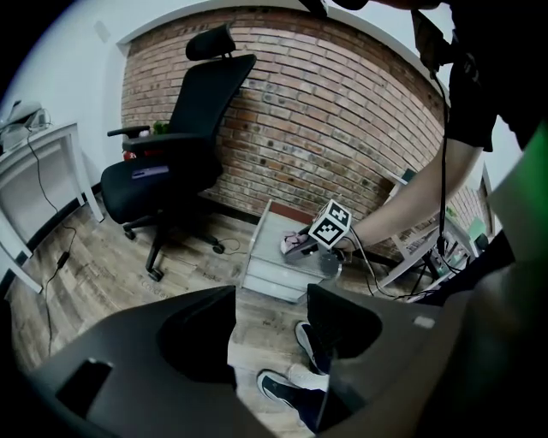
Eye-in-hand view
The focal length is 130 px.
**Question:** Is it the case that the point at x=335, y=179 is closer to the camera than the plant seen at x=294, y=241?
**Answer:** no

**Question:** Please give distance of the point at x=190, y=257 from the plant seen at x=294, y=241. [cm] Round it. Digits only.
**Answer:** 63

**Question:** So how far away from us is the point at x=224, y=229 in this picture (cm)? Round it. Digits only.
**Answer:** 91

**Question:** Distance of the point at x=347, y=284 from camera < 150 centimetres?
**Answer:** yes

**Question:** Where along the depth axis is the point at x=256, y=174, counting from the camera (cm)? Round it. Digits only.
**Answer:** 81

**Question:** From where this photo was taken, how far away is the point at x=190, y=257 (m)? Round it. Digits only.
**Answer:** 0.66

